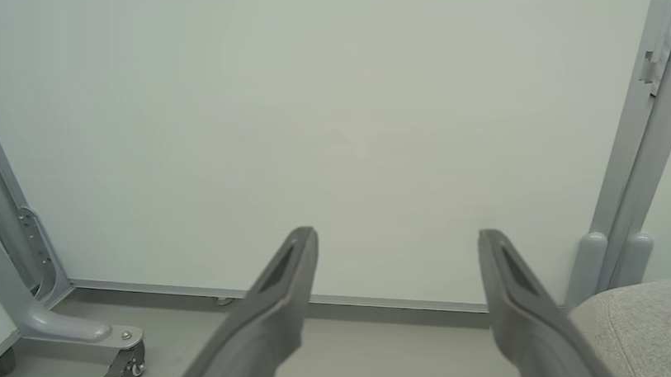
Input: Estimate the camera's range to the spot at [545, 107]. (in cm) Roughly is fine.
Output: 48
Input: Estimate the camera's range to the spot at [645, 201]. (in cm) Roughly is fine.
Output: 50
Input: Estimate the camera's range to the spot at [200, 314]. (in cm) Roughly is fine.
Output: 77
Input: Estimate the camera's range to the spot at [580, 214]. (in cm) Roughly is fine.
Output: 53
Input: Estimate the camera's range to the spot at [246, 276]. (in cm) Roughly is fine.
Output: 70
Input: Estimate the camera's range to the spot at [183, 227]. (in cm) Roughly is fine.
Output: 67
